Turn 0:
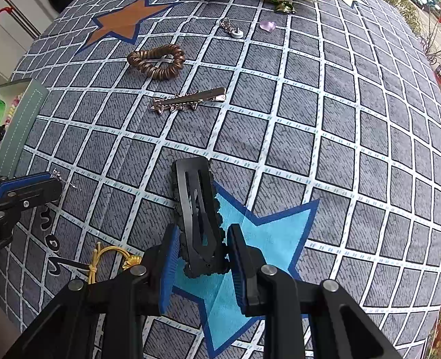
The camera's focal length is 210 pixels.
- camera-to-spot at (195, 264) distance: 0.117m
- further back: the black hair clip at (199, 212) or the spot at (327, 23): the spot at (327, 23)
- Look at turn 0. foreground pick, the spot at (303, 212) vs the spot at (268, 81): the spot at (303, 212)
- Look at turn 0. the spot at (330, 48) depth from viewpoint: 0.177m
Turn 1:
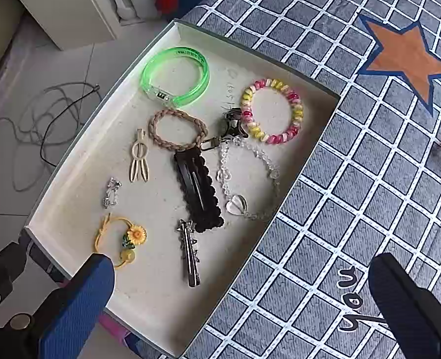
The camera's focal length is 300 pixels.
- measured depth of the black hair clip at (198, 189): 0.290m
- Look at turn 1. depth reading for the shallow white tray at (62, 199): 0.310m
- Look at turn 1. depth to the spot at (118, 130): 0.322m
